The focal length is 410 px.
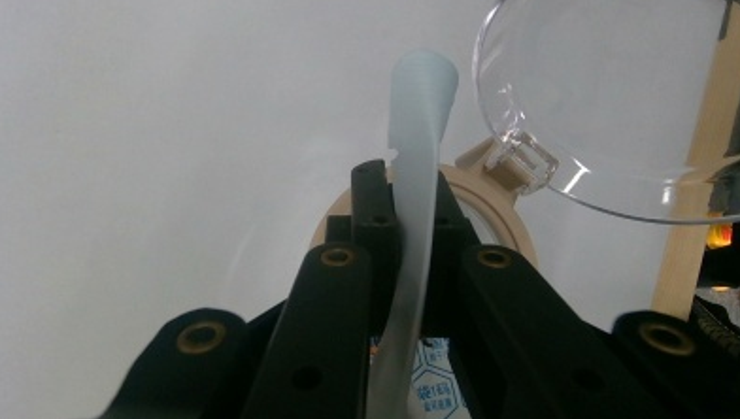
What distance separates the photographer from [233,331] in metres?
0.06

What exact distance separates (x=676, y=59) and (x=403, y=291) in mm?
301

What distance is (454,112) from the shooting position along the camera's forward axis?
0.817 ft

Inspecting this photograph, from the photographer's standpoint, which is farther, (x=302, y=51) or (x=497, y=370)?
(x=302, y=51)

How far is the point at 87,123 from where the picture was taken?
214 mm

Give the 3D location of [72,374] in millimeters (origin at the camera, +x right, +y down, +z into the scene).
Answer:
(-144, 80, 197)

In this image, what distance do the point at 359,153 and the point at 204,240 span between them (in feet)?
0.32

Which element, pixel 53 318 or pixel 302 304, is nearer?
pixel 302 304

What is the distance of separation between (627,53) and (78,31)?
1.100 ft

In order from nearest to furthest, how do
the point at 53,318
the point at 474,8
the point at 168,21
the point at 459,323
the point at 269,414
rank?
the point at 269,414 → the point at 459,323 → the point at 53,318 → the point at 168,21 → the point at 474,8

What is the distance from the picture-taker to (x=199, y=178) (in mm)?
219

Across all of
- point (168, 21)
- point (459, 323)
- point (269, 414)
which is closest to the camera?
point (269, 414)

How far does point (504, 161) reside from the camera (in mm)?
137

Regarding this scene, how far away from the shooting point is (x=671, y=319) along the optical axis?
0.214 feet

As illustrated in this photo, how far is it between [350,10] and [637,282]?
9.57 inches

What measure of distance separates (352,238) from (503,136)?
67mm

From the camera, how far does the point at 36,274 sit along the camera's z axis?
20.0cm

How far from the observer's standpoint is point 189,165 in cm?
21.9

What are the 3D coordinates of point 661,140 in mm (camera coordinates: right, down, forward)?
(192, -45, 269)

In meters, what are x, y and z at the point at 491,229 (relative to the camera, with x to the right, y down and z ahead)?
(0.044, 0.007, 0.149)

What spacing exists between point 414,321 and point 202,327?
0.137 feet

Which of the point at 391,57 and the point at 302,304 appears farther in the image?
the point at 391,57

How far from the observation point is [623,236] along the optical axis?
0.26 meters
